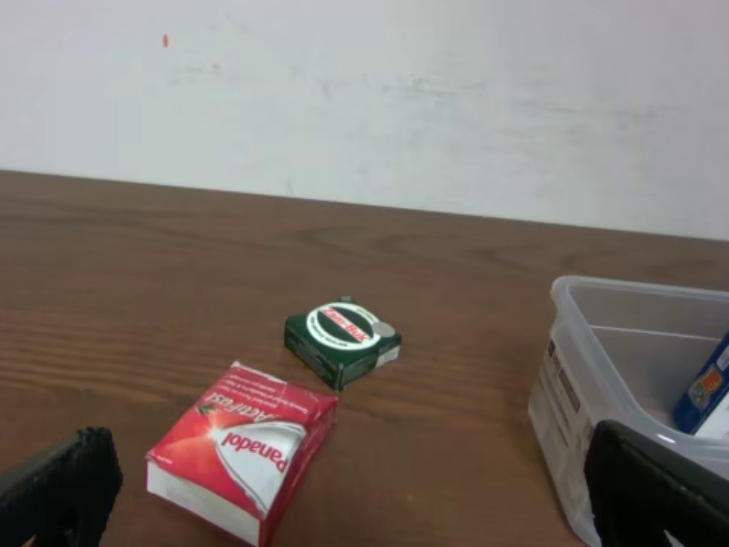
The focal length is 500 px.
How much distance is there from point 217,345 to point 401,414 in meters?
0.146

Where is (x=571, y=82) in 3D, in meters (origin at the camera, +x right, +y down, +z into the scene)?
(0.228, -0.210, 0.552)

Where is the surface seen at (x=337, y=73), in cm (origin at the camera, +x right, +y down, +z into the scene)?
(-3.0, -22.0, 54.3)

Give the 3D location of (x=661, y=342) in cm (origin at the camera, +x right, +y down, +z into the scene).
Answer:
(19.6, 4.6, 33.3)

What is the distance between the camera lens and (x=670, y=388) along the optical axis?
0.353 m

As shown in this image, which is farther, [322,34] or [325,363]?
[322,34]

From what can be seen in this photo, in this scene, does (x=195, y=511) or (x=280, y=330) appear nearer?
(x=195, y=511)

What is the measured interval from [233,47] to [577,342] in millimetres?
462

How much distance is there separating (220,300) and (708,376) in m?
0.360

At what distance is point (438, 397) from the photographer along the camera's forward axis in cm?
35.0

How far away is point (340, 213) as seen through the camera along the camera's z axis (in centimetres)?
59.7

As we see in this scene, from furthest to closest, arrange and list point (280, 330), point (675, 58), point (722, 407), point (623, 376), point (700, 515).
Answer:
point (675, 58)
point (280, 330)
point (623, 376)
point (722, 407)
point (700, 515)

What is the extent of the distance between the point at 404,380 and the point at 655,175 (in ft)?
1.483

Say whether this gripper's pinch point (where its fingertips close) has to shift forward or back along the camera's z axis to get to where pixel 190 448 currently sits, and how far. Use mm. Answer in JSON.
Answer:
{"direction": "forward", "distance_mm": 152}

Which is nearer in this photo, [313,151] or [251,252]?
[251,252]

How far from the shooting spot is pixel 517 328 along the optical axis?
1.420 feet

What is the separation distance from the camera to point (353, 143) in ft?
1.913

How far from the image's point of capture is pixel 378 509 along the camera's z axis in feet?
0.885

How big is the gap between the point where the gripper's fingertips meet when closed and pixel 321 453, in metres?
0.216

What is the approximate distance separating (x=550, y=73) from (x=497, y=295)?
0.261 meters

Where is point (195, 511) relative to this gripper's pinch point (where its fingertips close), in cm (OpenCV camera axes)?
(-8.1, 8.7, 15.1)

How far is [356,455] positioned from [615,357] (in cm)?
18.7

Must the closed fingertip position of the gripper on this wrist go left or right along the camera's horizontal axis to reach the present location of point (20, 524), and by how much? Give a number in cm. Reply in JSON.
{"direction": "left", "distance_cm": 4.2}

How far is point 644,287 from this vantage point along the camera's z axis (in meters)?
0.317

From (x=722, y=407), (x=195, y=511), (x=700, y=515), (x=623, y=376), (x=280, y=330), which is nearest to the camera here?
(x=700, y=515)

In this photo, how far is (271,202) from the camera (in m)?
0.600

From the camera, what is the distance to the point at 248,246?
50.2cm
